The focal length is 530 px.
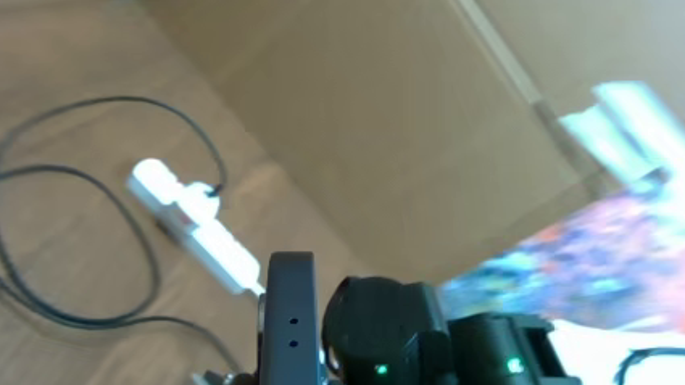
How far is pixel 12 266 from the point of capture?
0.433m

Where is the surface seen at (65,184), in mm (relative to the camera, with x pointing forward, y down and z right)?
(543, -9, -300)

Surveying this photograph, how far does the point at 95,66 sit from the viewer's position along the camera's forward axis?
714 millimetres

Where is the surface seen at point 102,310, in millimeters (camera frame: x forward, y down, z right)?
(489, 115, -235)

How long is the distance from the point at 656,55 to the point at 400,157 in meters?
0.437

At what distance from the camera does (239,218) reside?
0.795 metres

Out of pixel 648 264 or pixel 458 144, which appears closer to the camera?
pixel 458 144

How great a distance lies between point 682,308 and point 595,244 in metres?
0.221

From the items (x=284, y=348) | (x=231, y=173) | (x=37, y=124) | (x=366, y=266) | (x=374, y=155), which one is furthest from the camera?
(x=366, y=266)

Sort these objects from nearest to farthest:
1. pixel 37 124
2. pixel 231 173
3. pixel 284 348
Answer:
pixel 284 348
pixel 37 124
pixel 231 173

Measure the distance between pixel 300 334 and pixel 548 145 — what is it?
0.955m

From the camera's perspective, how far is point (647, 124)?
93.1 centimetres

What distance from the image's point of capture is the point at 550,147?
0.962m

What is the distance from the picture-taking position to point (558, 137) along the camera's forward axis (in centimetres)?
95.4

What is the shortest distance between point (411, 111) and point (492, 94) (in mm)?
140

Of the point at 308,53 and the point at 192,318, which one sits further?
the point at 308,53

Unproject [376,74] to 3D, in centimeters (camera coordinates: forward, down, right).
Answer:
(95.2, -20.8, 5.8)

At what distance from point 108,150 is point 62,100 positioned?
0.080m

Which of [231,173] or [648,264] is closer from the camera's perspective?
[231,173]

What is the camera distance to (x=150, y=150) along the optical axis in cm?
70.8

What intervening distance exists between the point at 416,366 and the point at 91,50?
0.652 m

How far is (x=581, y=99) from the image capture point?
3.038ft

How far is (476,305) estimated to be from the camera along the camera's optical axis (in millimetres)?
1120
